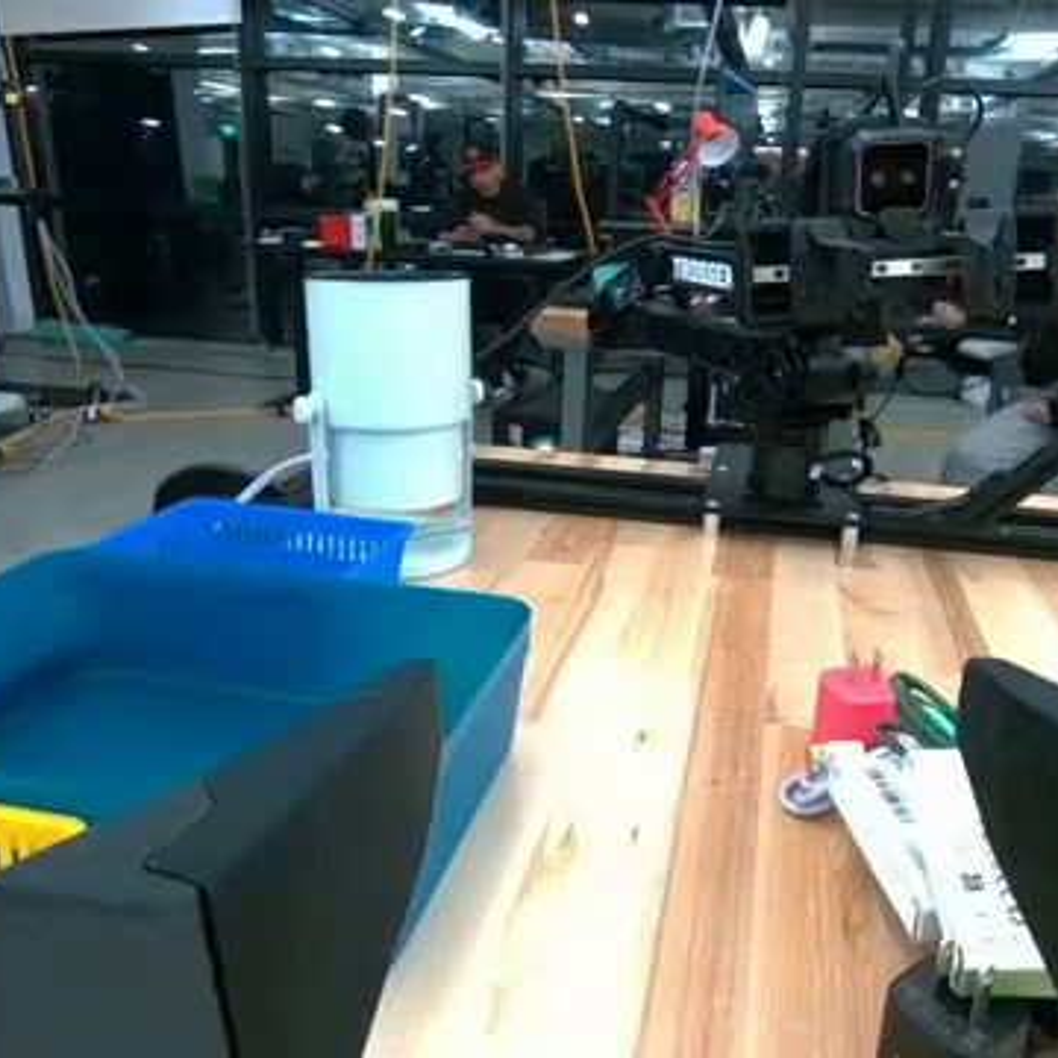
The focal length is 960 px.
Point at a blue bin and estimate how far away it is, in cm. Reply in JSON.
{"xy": [216, 530], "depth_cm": 58.1}
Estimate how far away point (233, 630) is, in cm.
47.2
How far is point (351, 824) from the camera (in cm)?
7.9
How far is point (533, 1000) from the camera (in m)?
0.309
